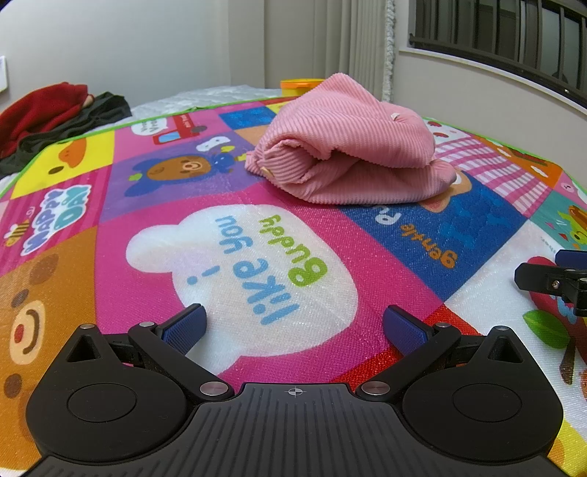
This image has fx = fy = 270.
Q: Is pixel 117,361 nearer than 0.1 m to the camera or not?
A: yes
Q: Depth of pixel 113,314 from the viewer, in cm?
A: 13.3 cm
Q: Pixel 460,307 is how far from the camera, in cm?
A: 14.6 cm
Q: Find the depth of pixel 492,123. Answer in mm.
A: 1009 mm
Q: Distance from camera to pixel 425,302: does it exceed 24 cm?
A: no
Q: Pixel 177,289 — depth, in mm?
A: 157 mm
